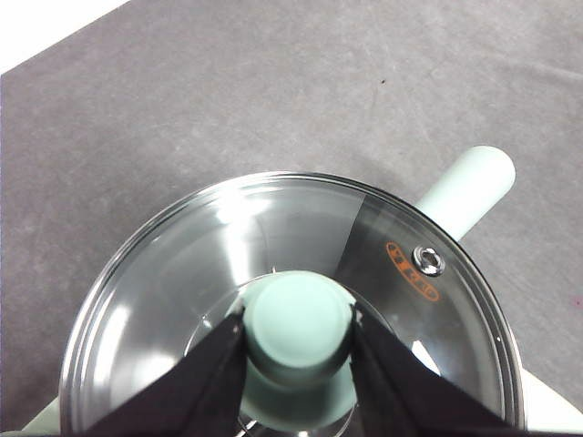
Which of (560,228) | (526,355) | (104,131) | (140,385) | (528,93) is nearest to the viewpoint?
(140,385)

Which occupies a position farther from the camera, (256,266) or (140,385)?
(256,266)

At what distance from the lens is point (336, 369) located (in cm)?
10.9

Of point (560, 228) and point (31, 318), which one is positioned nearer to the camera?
point (31, 318)

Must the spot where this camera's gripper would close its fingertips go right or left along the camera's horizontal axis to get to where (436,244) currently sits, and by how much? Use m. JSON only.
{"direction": "right", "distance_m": 0.056}

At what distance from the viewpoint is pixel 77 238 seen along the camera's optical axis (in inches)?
12.88

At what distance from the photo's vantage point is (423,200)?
225 millimetres

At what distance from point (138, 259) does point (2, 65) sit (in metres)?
0.375

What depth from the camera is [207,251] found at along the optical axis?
0.176 metres

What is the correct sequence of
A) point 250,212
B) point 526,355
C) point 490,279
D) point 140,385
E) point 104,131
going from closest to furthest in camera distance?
point 140,385 < point 250,212 < point 526,355 < point 490,279 < point 104,131

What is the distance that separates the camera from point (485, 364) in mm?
151

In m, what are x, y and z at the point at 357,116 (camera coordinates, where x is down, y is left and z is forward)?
(-0.099, -0.057, 0.399)

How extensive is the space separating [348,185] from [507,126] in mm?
289

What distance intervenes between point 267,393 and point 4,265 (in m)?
0.294

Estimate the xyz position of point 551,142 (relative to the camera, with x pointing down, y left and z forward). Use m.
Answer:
(-0.072, -0.237, 0.390)

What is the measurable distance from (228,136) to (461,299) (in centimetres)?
27.7

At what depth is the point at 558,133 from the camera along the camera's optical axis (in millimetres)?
396

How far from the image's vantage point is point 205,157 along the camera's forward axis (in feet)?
1.210

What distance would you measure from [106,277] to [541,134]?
1.308 ft

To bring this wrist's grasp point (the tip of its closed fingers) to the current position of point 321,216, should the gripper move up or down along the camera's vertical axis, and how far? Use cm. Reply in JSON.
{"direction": "up", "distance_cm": 3.1}

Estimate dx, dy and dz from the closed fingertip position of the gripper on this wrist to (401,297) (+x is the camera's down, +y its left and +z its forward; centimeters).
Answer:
(0.3, -4.1, 4.7)

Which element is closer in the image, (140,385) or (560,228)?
(140,385)

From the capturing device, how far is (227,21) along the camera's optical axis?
0.460m

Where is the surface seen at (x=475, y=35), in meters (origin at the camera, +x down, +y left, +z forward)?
(-0.205, -0.197, 0.463)

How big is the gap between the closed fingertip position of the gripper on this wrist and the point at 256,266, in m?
0.062

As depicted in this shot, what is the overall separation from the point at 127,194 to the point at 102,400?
9.12 inches

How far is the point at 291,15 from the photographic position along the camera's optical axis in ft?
1.538
